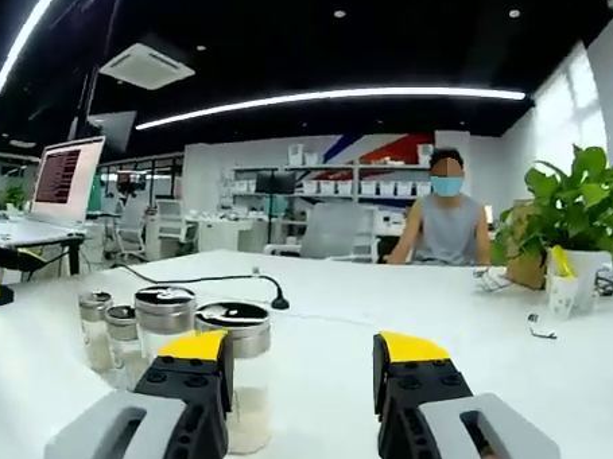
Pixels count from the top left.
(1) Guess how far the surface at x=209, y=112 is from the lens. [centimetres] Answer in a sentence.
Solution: Seen from the camera, the surface at x=209, y=112 lies at a depth of 415.0 centimetres.
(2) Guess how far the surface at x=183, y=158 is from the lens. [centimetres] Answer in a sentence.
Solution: Seen from the camera, the surface at x=183, y=158 lies at a depth of 491.9 centimetres.
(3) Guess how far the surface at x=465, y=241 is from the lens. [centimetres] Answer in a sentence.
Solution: Seen from the camera, the surface at x=465, y=241 lies at a depth of 148.7 centimetres.
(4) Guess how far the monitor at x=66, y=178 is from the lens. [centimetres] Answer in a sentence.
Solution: Seen from the camera, the monitor at x=66, y=178 lies at a depth of 56.4 centimetres.
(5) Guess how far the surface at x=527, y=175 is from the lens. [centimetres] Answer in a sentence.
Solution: Seen from the camera, the surface at x=527, y=175 lies at a depth of 56.7 centimetres.
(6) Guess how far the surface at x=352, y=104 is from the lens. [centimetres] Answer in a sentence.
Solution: Seen from the camera, the surface at x=352, y=104 lies at a depth of 439.6 centimetres.
